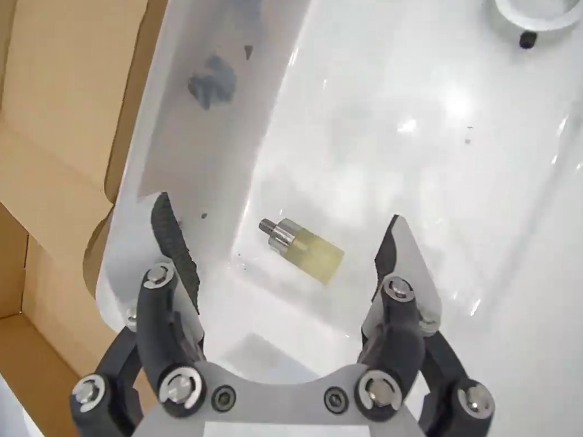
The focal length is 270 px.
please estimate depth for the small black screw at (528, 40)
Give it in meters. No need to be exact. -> roughly 0.13m
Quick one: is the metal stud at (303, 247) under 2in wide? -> yes
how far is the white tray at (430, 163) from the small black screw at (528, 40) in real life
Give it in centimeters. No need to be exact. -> roughly 8cm
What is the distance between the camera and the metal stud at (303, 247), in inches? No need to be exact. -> roughly 7in
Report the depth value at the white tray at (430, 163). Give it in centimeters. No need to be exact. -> roughly 16cm
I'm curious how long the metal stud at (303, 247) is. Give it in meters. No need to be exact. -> roughly 0.06m
